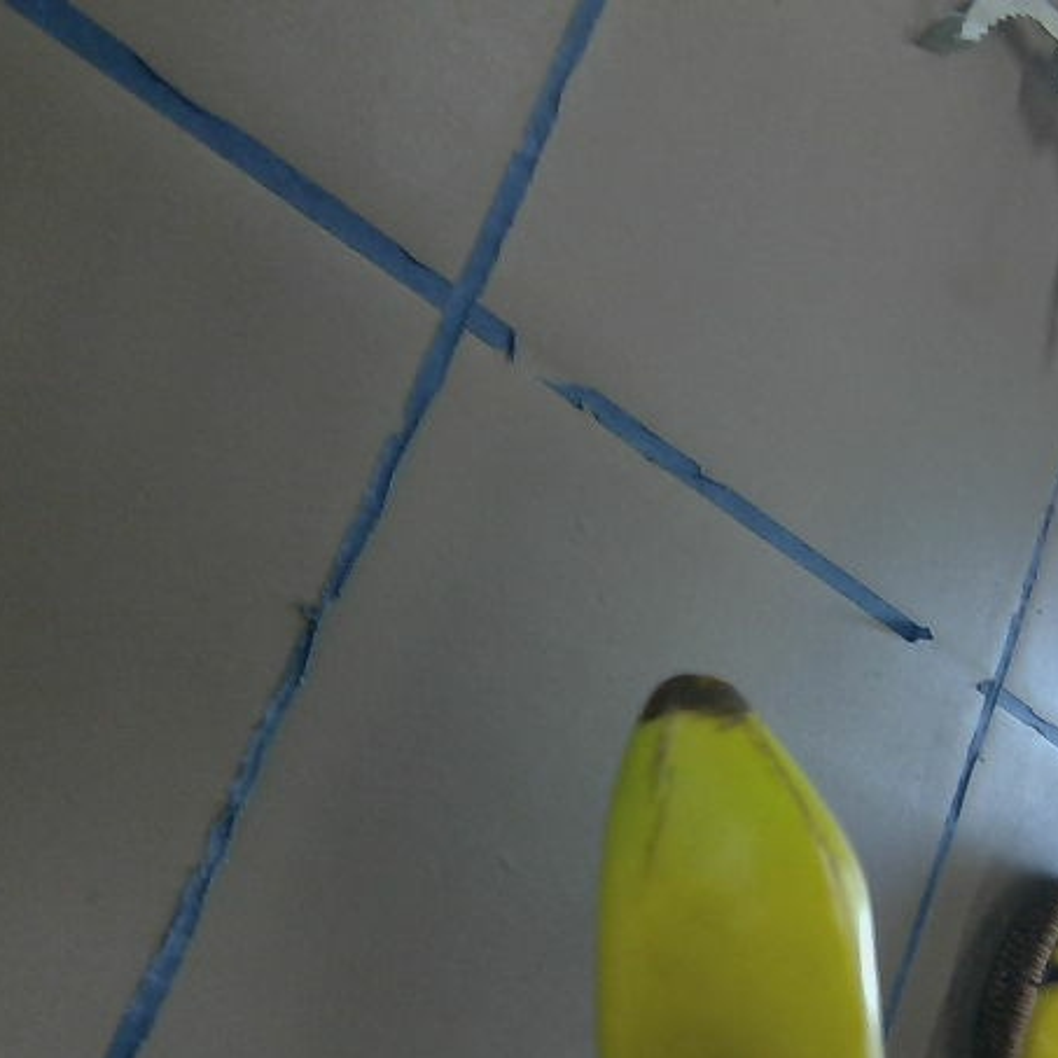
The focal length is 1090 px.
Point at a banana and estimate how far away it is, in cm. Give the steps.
Position in the image: (739, 1014)
Opposite edges: (601, 898), (867, 898)
Span in pixels = 867 - 601 = 266 px
Real span ~ 3.4 cm
Depth = focal length * real span / span in pixels = 1090 * 3.4 / 266 = 13.9 cm
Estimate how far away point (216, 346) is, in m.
0.305
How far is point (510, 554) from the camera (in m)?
0.380
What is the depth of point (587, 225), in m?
0.387
